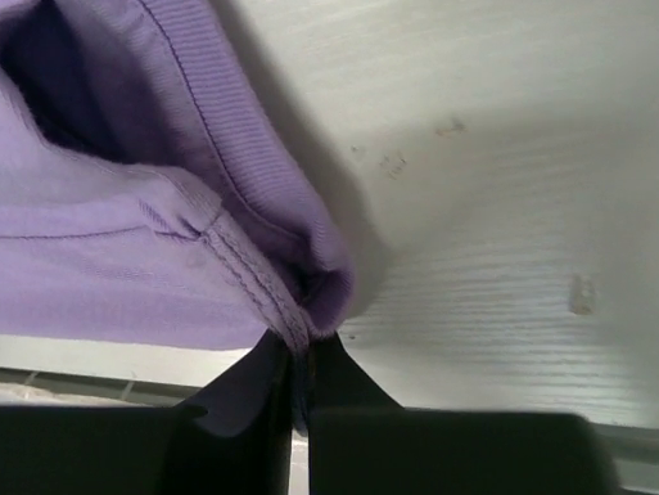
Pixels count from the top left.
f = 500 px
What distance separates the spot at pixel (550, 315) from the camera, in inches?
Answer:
4.7 in
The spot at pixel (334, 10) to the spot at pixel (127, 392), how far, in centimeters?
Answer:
24.1 cm
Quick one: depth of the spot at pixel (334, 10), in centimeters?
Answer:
8.4 cm
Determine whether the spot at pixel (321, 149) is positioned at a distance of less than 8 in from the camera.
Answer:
Yes
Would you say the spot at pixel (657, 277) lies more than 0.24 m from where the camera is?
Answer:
No
